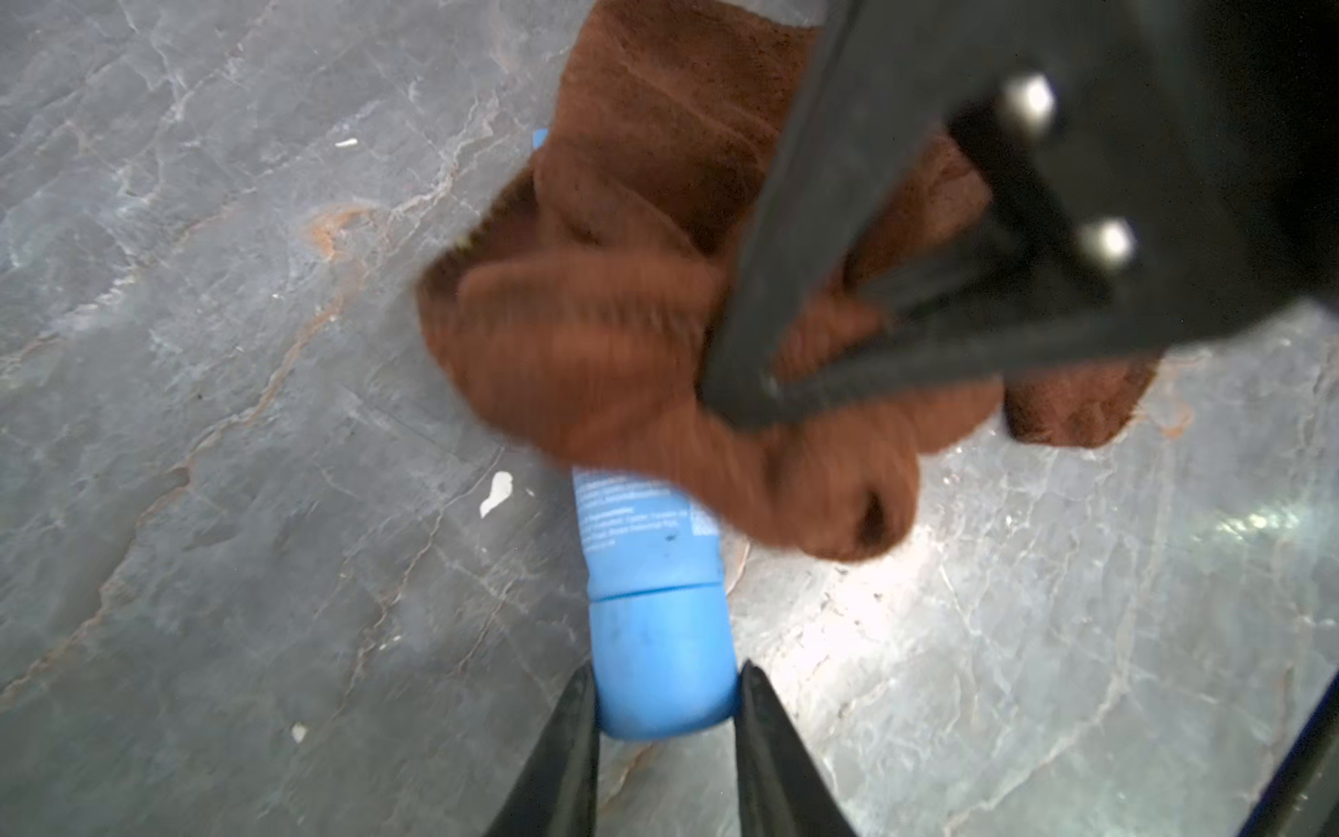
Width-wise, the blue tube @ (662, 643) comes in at 2.6 cm.
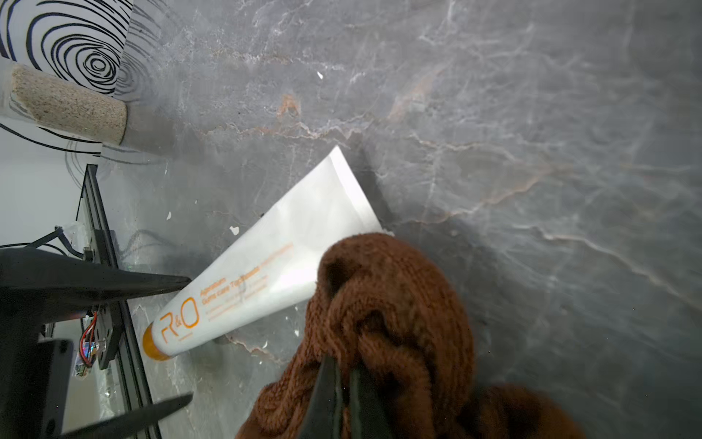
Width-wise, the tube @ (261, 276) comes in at 4.3 cm.
